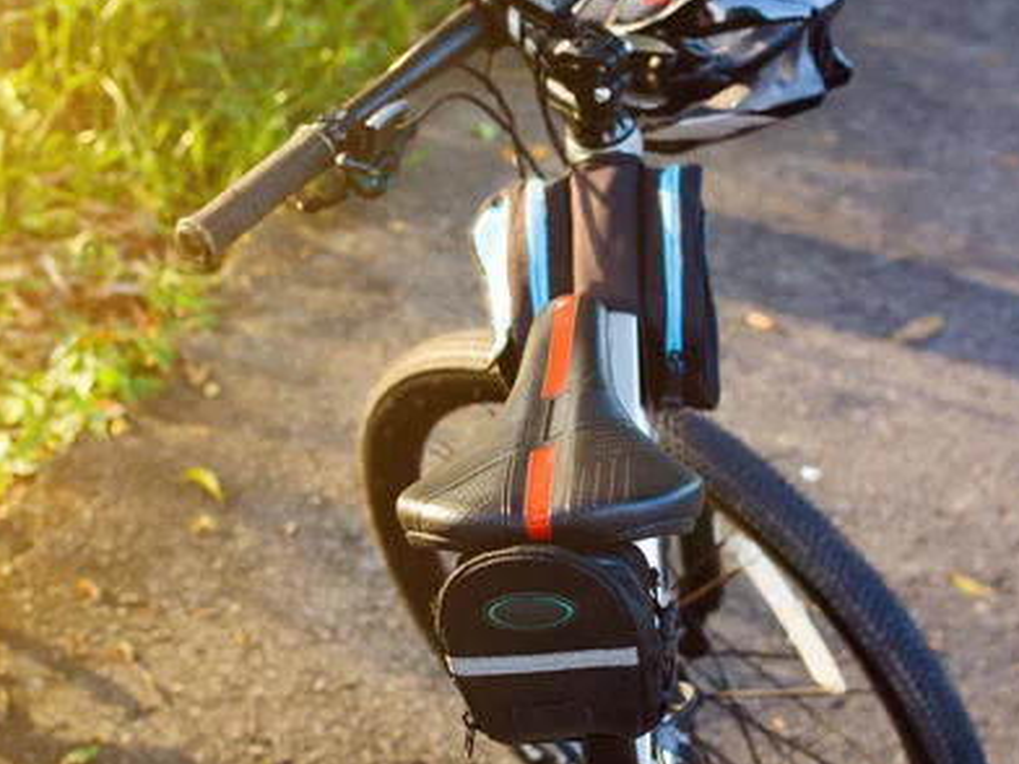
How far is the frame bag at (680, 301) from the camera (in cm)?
204.7
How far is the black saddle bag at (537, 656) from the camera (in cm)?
155.7
